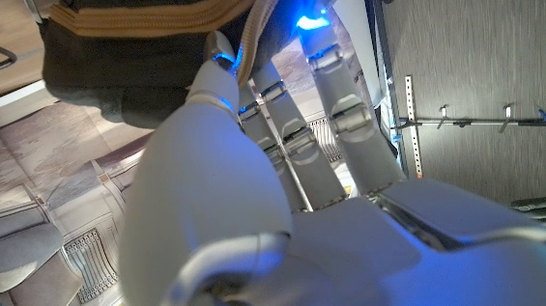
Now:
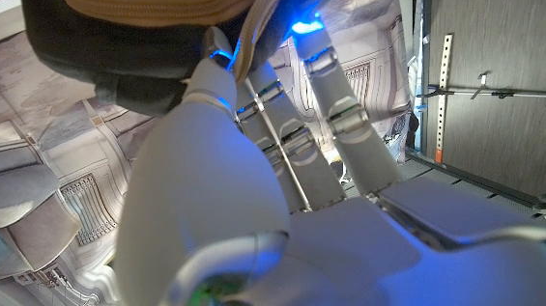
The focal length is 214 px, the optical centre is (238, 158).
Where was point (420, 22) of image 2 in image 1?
[383, 66]
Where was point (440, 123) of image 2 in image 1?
[415, 150]
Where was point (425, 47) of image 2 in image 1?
[391, 87]
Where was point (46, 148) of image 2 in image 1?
[54, 207]
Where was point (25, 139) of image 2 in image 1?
[35, 200]
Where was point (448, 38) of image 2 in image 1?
[408, 79]
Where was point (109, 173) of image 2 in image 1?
[113, 226]
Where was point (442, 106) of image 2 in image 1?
[414, 136]
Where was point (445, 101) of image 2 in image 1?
[417, 132]
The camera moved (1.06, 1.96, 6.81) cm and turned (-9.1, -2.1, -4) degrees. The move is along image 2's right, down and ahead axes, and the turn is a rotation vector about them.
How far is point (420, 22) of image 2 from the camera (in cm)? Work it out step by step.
Same point in image 1: (383, 66)
Lens distortion: small, but non-square pixels can throw off triangulation
Estimated depth ≈ 152.5 cm
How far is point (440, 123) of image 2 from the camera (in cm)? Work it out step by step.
Same point in image 1: (415, 150)
Lens distortion: small
With the camera's turn undone = (415, 150) rotated by (9.1, 2.1, 4) degrees = (433, 128)
Shift in x = 433 - 440 = -7 px, too small to triangulate
Estimated depth ≈ 164.9 cm
